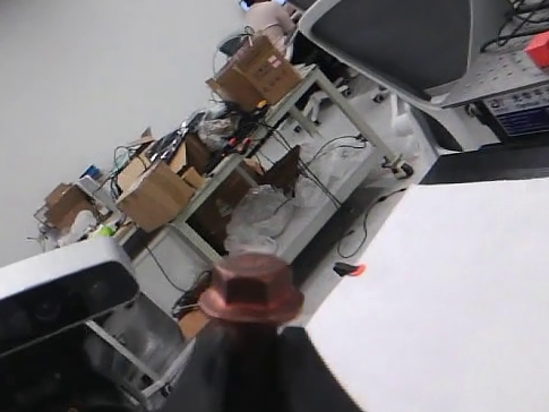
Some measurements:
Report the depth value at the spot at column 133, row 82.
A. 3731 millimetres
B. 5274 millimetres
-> A.
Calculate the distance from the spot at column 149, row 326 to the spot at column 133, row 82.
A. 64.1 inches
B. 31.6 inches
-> A.
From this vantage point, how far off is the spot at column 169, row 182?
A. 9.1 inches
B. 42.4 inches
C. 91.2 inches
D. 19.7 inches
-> C.
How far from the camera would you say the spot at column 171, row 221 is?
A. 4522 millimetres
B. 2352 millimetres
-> B.
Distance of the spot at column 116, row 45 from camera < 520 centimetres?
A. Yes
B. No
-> A.
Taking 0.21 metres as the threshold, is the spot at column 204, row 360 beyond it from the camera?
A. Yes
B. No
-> B.
